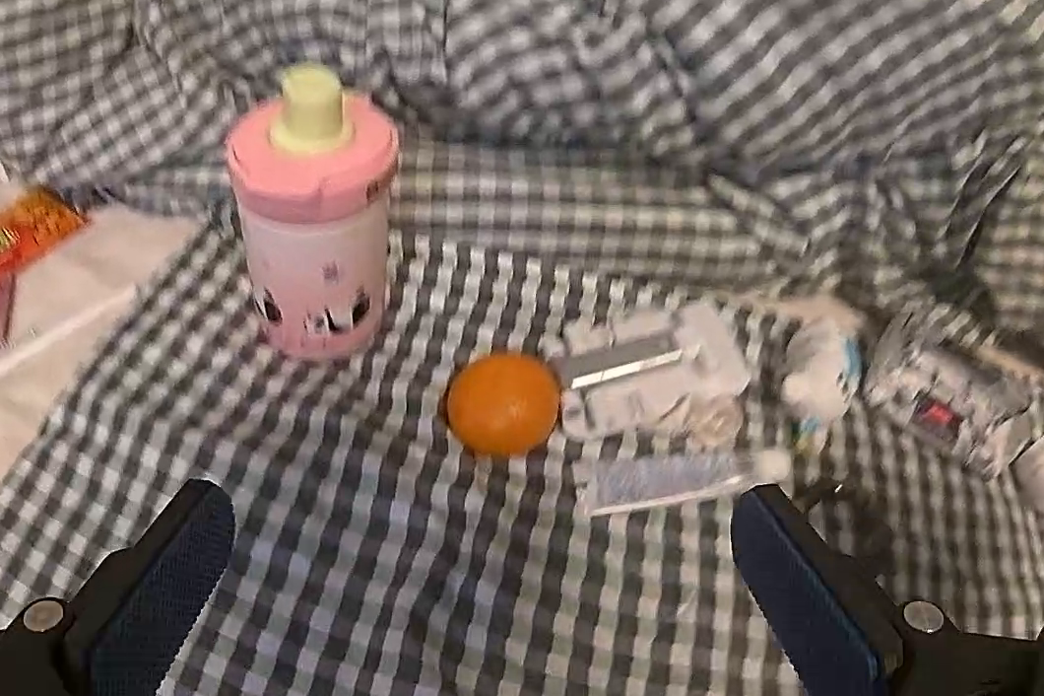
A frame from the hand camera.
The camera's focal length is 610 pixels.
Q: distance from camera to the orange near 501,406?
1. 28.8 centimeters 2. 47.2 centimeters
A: 1.
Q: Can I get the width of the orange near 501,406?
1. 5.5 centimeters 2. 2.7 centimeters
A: 1.
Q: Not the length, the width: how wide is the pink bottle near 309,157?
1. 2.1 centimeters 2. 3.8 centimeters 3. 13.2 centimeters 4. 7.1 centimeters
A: 4.
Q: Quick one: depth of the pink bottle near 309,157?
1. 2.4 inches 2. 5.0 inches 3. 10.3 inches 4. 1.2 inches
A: 3.
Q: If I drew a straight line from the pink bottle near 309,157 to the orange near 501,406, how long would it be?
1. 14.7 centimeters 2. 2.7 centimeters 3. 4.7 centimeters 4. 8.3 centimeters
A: 1.
